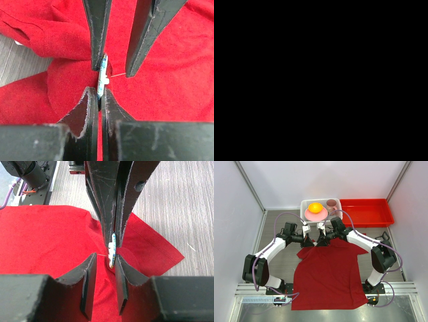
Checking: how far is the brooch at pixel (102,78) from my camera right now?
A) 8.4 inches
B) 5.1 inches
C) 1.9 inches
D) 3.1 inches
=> B
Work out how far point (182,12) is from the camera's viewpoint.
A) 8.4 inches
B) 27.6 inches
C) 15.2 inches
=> C
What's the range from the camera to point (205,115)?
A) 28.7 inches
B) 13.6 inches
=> B
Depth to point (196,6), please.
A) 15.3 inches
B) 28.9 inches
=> A
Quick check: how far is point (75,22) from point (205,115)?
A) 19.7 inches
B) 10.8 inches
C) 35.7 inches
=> B
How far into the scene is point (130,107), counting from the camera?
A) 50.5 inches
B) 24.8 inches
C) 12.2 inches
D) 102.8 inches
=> C
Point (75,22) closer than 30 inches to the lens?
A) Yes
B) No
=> A
